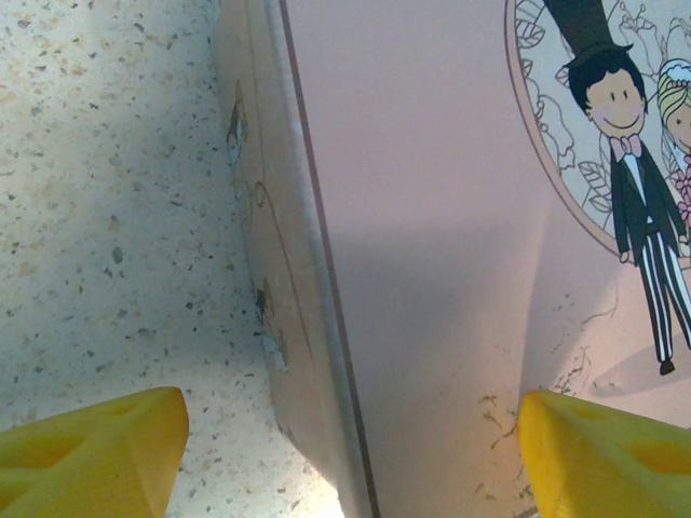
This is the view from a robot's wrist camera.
Let me know the depth of the point at column 374, row 311.

0.083 m.

Does the point at column 67, row 288 fall at a range of less than 0.3 m from the camera? Yes or no?

Yes.

If you measured straight from the point at column 634, row 62 to the point at column 539, row 410 with a ruler, what would you get?

0.110 m.

